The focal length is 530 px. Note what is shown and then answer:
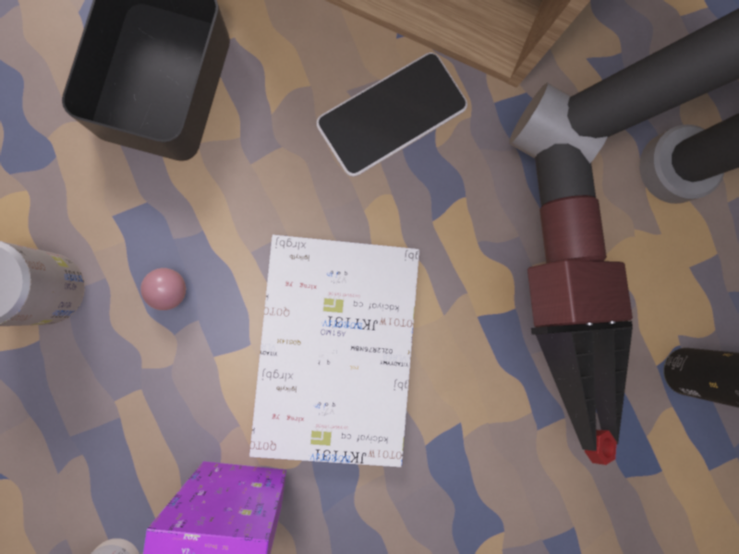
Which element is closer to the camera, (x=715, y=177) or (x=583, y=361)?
(x=583, y=361)

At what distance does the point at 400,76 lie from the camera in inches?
23.23

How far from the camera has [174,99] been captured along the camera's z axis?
1.881ft

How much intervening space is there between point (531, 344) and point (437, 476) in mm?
176

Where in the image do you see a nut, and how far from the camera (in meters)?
(603, 449), 0.476 meters

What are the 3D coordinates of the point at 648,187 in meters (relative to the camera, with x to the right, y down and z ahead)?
(0.317, -0.101, 0.606)

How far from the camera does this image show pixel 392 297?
563 millimetres

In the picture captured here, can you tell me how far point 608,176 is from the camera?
610 millimetres

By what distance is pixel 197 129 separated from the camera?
1.813ft

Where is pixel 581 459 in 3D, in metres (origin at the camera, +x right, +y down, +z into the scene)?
(0.233, 0.200, 0.585)

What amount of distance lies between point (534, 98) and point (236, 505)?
460 mm

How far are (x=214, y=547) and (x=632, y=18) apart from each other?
2.282ft

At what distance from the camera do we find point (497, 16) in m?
0.60

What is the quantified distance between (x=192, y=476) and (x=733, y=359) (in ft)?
1.72

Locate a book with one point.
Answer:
(335,352)

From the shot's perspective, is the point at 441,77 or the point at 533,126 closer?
the point at 533,126

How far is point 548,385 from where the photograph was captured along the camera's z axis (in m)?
0.59

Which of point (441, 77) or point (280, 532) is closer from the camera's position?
point (280, 532)

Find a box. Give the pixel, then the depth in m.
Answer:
(221,512), 0.424 m

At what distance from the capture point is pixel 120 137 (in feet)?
1.74

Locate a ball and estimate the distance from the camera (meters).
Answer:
[163,289], 0.521 meters
